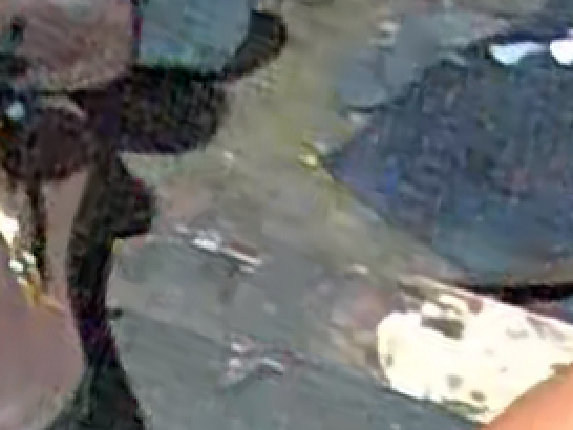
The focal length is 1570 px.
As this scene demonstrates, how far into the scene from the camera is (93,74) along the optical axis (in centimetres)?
85.4

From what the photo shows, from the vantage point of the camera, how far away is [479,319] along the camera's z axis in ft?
2.375

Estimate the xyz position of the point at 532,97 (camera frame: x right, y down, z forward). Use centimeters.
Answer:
(12.9, -6.2, 85.9)

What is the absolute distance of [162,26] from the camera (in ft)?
2.863

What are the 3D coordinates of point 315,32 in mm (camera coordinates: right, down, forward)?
(17, -106, 926)

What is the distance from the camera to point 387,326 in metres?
0.714

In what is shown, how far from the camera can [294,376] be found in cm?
70.4

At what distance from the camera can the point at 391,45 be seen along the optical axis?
90.0 centimetres

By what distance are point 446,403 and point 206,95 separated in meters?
0.239

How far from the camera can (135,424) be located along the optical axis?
682mm

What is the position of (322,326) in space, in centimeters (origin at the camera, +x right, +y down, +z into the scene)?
(1.6, 5.0, 71.7)

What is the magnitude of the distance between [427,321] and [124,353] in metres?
0.137

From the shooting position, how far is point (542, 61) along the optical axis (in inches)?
34.45

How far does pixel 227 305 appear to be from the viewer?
28.44 inches
